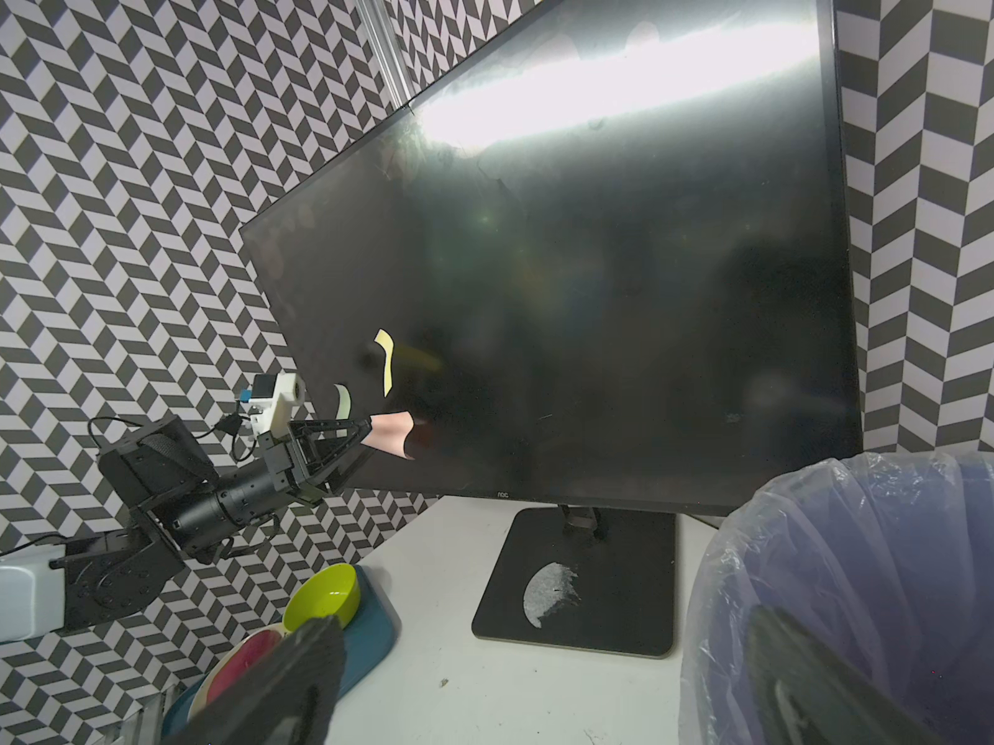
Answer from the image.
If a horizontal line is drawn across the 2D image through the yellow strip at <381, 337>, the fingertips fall below it.
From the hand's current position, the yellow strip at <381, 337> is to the left.
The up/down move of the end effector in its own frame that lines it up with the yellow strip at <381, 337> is 6.6 centimeters down.
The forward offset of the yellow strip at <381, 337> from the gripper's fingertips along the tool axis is 35.4 centimeters.
